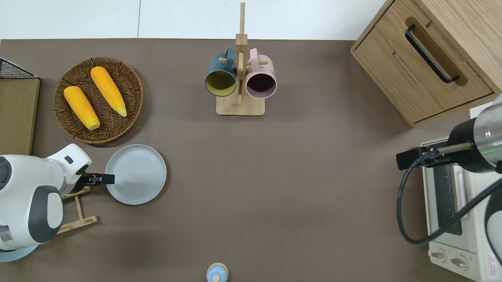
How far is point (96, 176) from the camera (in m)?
0.753
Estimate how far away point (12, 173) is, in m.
0.479
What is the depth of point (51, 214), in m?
0.528
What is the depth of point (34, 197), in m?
0.508
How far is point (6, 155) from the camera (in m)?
0.502
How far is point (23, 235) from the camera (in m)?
0.490
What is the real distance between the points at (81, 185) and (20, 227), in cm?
19.8
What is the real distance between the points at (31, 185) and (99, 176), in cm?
20.5
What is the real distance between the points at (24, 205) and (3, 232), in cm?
5.6
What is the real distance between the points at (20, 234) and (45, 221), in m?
0.040
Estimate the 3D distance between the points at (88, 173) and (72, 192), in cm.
7.0
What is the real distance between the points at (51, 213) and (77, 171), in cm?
12.0
